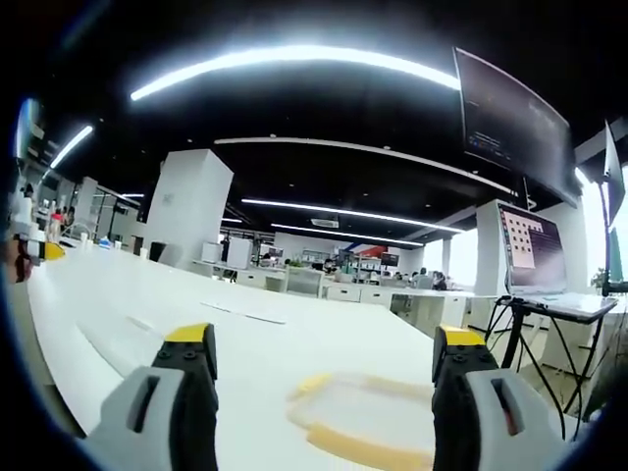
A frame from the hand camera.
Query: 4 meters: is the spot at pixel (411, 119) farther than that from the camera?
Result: No.
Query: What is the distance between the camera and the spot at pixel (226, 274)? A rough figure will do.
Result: Approx. 2.9 meters.
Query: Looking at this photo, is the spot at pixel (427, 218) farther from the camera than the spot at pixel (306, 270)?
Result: Yes.
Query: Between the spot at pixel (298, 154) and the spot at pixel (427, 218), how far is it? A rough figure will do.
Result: Approx. 3.7 meters.
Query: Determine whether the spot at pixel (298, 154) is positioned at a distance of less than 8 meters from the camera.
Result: Yes.
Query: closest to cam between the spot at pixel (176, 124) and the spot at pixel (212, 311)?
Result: The spot at pixel (212, 311).
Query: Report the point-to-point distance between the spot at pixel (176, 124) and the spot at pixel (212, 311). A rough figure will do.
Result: Approx. 3.5 meters.
